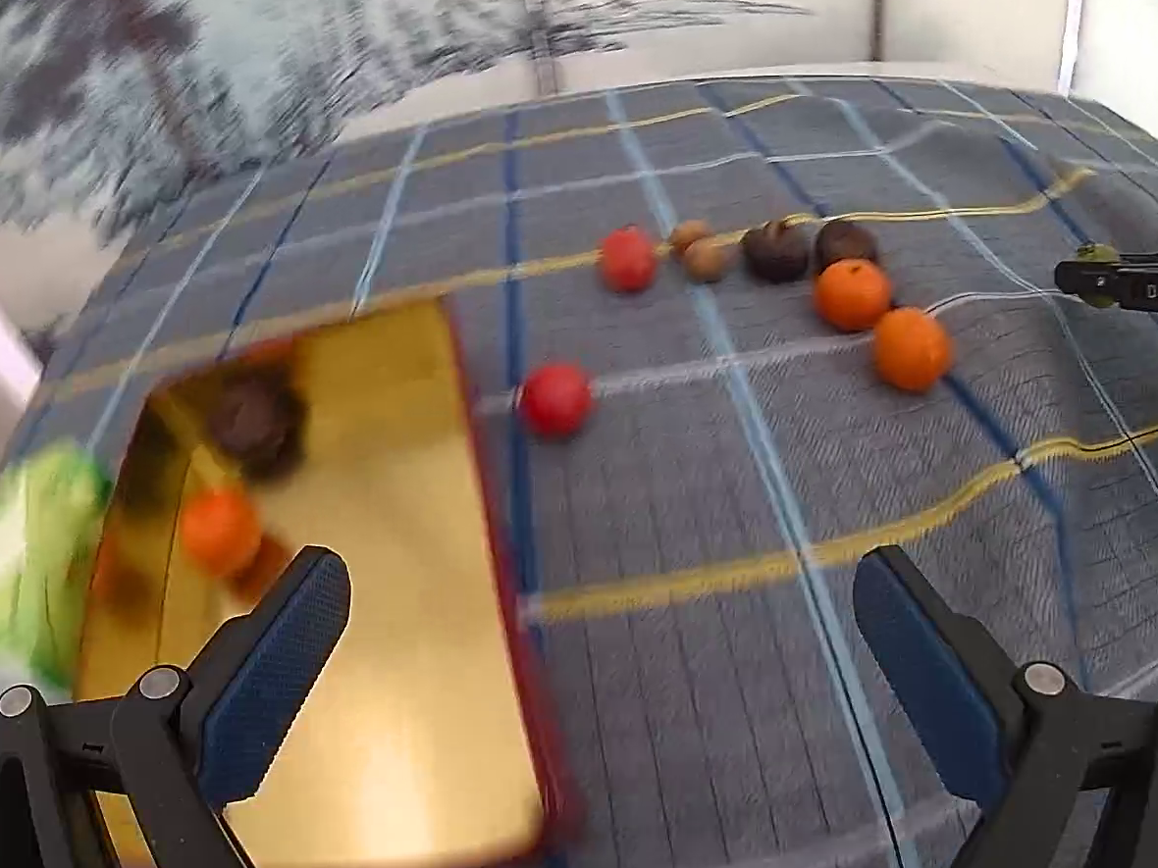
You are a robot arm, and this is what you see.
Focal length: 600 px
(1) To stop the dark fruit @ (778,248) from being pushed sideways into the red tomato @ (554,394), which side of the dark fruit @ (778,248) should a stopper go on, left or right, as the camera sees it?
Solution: left
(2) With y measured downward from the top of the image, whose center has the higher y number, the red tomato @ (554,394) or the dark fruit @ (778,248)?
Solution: the red tomato
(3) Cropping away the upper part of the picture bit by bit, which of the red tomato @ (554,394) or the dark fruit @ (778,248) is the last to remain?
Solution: the red tomato
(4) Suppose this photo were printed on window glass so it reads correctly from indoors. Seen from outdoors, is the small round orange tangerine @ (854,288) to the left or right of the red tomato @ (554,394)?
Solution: left
